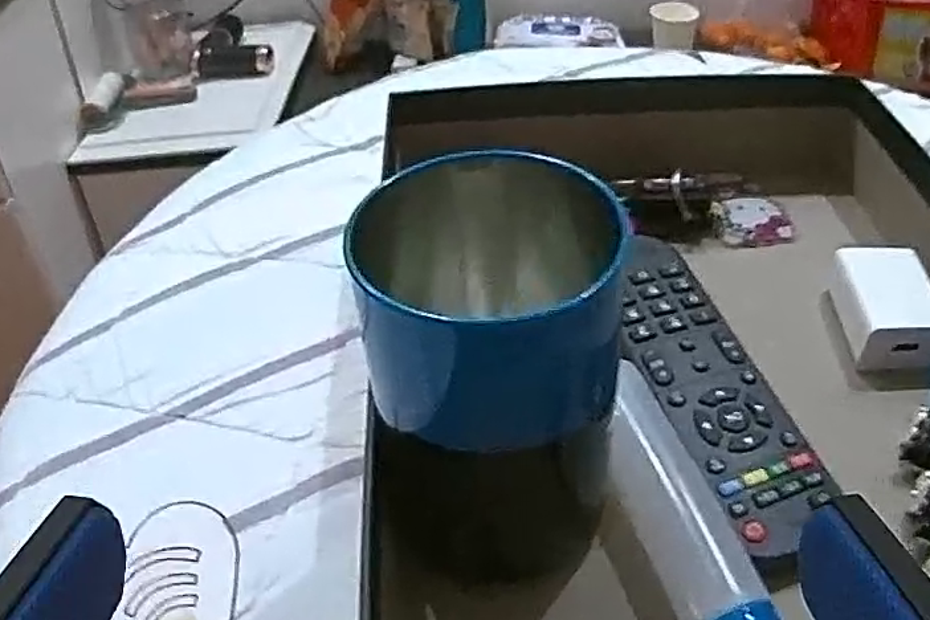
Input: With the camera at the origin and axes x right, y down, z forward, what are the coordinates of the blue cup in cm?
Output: (0.8, -0.2, 21.5)
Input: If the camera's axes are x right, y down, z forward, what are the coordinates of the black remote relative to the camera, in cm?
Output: (9.9, 6.6, 24.1)
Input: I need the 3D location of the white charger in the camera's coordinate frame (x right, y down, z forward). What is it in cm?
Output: (16.8, 1.1, 28.8)
